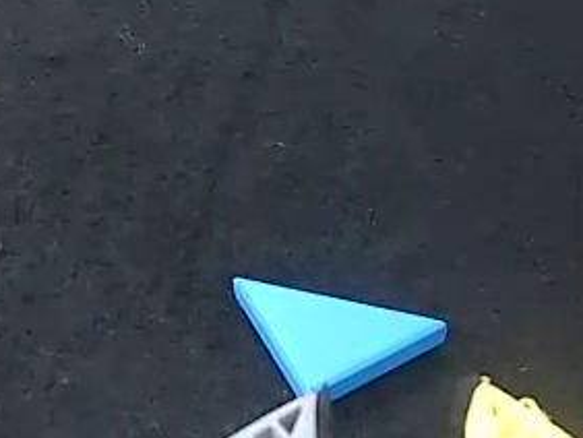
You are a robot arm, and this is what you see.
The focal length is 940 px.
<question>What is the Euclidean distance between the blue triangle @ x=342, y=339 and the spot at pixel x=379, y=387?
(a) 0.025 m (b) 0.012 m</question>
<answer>(b)</answer>
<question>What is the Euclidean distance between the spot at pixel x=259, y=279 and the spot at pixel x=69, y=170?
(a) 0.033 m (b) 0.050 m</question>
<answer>(b)</answer>
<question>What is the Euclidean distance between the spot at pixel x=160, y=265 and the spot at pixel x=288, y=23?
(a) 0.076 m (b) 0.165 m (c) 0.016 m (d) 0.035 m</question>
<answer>(a)</answer>
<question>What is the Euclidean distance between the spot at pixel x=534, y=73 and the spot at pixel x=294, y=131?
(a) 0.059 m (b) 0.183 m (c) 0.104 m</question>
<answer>(a)</answer>
